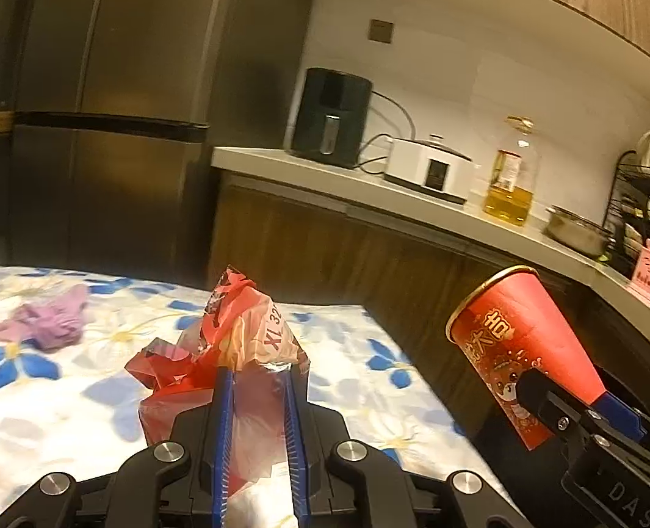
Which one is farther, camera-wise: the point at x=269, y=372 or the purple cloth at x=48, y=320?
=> It would be the purple cloth at x=48, y=320.
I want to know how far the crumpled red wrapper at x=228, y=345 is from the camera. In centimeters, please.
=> Close to 12.7 cm.
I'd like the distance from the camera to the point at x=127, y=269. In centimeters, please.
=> 86.9 cm from the camera.
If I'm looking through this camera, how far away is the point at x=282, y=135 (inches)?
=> The camera is 52.4 in from the point at x=282, y=135.
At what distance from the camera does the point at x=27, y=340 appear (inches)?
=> Roughly 10.2 in from the viewpoint.
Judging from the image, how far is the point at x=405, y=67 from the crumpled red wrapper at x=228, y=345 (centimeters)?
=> Close to 138.9 cm.
